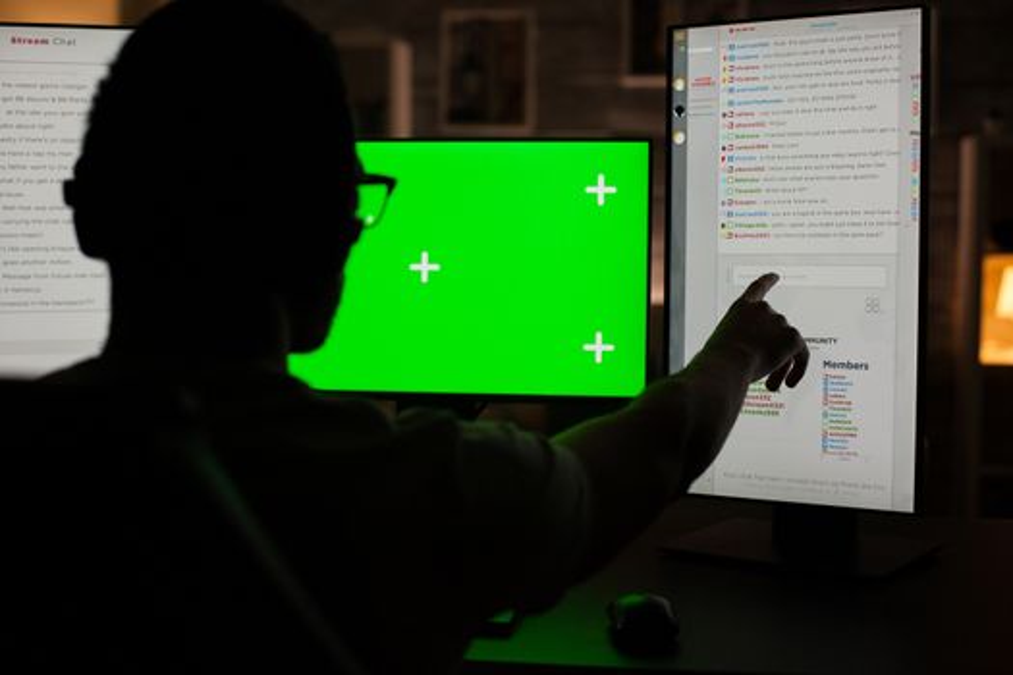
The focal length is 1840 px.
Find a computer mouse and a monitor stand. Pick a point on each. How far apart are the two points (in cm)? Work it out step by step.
Computer mouse: pixel (643, 623), depth ≈ 182.5 cm
Monitor stand: pixel (805, 542), depth ≈ 215.3 cm
Difference in the image plane ≈ 21.9 cm
Depth difference = 215.3 - 182.5 = 32.8 cm
Straight-line distance = √(difference in the image plane² + depth difference²) = √(21.9² + 32.8²) = 39.4 cm
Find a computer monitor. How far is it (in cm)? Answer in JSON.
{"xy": [815, 224], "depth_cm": 212.3}
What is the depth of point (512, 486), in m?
1.52
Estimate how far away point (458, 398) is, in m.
2.34
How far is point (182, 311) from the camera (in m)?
1.50
